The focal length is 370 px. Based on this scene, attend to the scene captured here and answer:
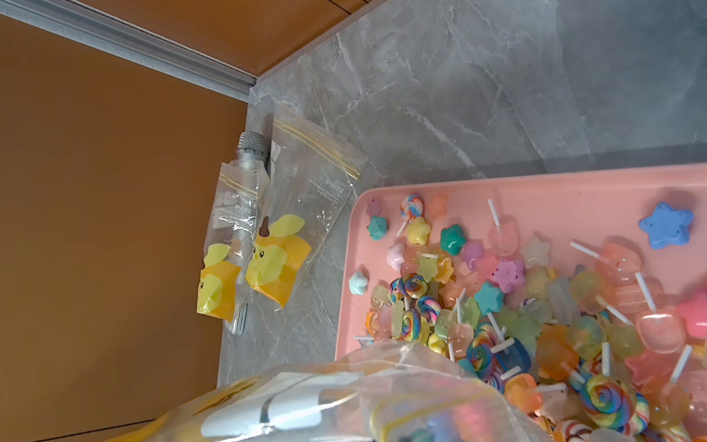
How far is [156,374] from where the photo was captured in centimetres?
69.7

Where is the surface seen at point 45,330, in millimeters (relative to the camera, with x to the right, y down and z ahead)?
(-471, 160, 613)

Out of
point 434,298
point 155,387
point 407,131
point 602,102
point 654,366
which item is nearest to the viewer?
point 654,366

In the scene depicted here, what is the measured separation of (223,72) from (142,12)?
6.07 inches

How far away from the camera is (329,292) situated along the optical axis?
0.450 m

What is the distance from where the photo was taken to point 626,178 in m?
0.202

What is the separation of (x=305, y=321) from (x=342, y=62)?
0.316 metres

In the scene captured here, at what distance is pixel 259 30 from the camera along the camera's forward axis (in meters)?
0.628

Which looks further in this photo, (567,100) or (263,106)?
(263,106)

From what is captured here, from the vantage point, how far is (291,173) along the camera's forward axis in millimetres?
465

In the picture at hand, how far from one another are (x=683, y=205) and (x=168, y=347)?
771 millimetres

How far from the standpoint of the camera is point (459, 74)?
330mm

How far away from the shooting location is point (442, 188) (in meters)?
0.311

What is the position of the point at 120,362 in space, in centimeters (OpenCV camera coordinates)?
(-39.8, 23.1, 66.8)

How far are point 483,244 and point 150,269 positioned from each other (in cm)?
62.1

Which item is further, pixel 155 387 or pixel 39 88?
pixel 155 387

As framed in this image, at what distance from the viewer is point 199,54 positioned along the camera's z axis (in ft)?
2.370

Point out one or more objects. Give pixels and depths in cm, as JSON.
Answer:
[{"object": "ziploc bag", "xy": [221, 440], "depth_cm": 13.3}]
